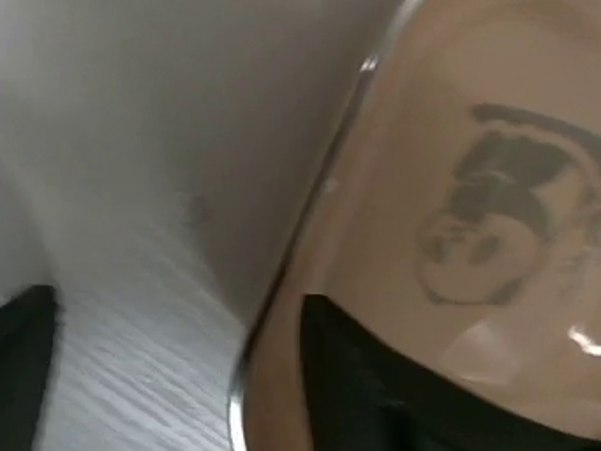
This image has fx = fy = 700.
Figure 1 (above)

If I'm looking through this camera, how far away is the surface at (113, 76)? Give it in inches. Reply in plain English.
The camera is 5.2 inches from the surface at (113, 76).
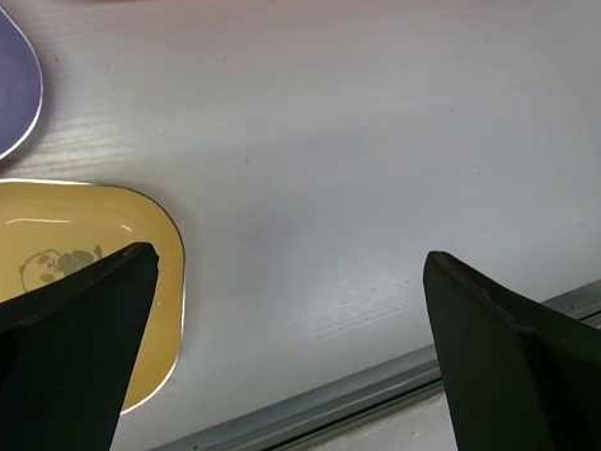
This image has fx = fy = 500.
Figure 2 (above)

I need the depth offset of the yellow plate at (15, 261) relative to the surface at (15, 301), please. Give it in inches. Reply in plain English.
It's 8.3 inches farther away.
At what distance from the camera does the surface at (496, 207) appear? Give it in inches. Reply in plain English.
Estimated at 17.6 inches.
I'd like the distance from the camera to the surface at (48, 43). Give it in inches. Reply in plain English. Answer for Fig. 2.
I'd estimate 12.1 inches.
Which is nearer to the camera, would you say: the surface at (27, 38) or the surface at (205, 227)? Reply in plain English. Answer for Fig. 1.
Looks like the surface at (27, 38).
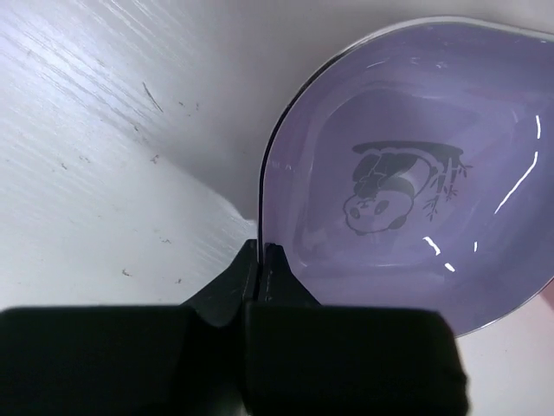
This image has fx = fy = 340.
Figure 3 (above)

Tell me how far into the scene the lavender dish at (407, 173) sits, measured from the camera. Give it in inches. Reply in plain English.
5.8 inches.
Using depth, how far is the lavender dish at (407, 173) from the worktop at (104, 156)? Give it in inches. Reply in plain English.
Approximately 4.9 inches.
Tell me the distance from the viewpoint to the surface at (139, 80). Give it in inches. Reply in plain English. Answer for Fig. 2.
I'd estimate 12.9 inches.
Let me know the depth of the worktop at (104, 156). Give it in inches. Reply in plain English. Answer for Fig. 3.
The worktop at (104, 156) sits about 5.1 inches away.
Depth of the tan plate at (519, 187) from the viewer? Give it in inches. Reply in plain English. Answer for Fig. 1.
Somewhere near 6.3 inches.
